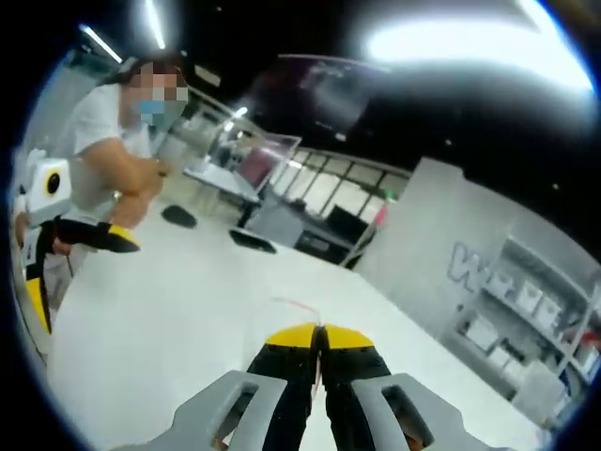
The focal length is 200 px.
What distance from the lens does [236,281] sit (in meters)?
0.383

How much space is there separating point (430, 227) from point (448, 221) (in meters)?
0.280

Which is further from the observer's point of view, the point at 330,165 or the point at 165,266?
the point at 330,165

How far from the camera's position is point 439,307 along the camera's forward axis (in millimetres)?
2018

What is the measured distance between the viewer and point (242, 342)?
24.6 centimetres

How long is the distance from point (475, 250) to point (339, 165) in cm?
364.4

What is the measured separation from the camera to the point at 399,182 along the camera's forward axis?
3.601m

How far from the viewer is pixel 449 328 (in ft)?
5.971

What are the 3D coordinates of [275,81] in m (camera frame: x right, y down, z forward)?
(-0.160, -0.642, 0.649)

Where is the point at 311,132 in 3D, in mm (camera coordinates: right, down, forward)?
(-7, -324, 585)

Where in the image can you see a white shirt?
(100,115)

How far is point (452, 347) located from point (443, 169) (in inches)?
96.15

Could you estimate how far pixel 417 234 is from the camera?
97.95 inches

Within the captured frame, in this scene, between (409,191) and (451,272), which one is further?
(409,191)

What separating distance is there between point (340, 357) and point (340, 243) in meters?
2.632

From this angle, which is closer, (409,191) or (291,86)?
(291,86)

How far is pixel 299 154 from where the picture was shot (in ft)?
18.564

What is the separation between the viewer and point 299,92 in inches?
23.55
